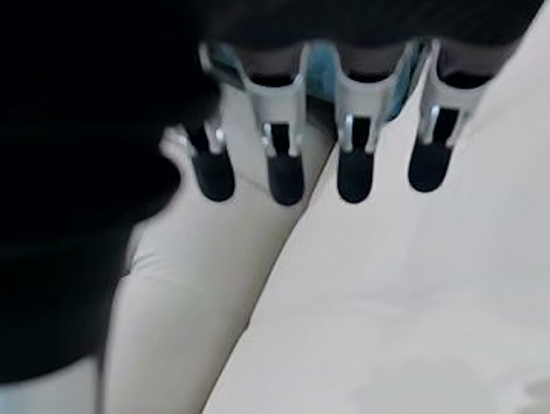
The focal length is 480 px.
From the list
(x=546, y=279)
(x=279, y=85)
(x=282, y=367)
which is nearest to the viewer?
(x=279, y=85)

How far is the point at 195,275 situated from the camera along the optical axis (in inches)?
24.44

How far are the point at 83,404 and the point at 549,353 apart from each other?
22.0cm

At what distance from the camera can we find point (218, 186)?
0.566 ft

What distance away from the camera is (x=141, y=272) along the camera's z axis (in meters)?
0.601

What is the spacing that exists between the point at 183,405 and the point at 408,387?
34.9 centimetres

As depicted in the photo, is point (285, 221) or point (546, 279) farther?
point (285, 221)

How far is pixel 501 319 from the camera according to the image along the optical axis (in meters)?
0.254

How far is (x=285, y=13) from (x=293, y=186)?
10.3 cm

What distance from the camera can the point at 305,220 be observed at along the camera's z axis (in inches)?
27.05

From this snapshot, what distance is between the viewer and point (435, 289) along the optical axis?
1.058ft

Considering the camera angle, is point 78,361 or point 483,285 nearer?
point 78,361

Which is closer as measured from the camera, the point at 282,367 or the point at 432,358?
the point at 432,358

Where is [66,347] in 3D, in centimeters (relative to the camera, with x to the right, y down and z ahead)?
(-2.6, 1.8, 6.1)

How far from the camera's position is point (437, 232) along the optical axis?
36.8cm

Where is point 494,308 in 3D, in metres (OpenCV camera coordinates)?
(0.127, 0.058, 0.264)

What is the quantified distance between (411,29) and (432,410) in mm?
236

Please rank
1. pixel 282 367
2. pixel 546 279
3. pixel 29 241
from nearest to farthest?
1. pixel 29 241
2. pixel 546 279
3. pixel 282 367

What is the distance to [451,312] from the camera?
294 mm

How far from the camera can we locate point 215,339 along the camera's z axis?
1.958 feet

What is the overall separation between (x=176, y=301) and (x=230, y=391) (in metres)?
0.134

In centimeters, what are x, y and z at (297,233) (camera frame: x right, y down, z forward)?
(3.3, 3.8, 68.2)

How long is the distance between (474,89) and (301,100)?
4.9cm
